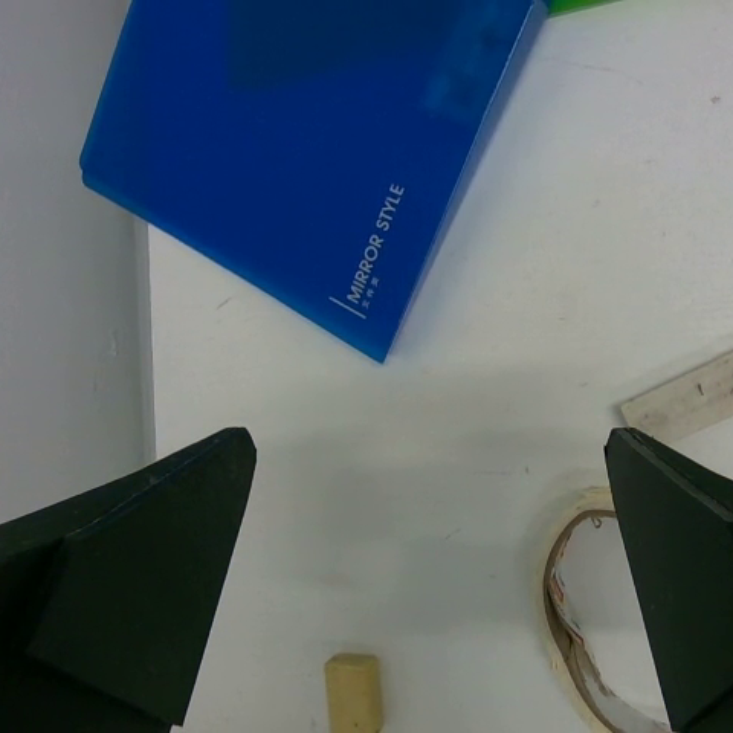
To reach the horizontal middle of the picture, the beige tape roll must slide left.
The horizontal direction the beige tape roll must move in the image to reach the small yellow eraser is left.
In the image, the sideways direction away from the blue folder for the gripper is right.
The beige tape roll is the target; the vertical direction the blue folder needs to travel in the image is down.
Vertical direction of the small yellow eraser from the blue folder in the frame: down
